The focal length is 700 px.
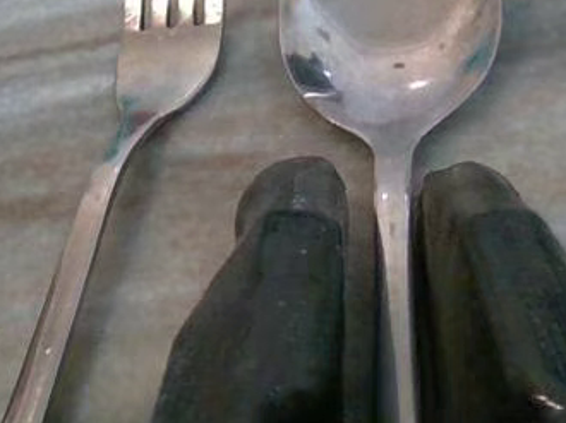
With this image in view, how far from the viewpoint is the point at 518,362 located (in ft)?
0.205

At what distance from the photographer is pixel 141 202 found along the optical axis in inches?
4.68

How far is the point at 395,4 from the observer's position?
12.0 centimetres

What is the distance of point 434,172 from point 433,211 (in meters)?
0.013

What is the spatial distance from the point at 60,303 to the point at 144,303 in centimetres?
1.3

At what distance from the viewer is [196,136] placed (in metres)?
0.125

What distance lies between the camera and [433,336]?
8.2 centimetres

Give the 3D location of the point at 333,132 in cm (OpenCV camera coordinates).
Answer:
(0.9, -1.4, 12.2)

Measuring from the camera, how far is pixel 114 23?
5.98 inches

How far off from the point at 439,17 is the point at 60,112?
7.6 cm

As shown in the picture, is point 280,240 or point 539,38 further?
point 539,38

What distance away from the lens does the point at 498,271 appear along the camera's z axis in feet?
0.237

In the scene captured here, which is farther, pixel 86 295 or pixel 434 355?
pixel 86 295

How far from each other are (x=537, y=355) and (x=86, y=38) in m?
0.121

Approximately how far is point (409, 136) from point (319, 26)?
27 mm

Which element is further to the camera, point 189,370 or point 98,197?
point 98,197

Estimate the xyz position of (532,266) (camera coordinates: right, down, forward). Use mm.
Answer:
(26, 6, 73)

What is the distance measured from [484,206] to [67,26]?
0.110 meters

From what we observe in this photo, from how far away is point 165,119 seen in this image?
128 millimetres

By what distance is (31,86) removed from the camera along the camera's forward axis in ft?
0.478

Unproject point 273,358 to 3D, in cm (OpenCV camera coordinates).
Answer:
(-0.1, 1.3, 6.4)
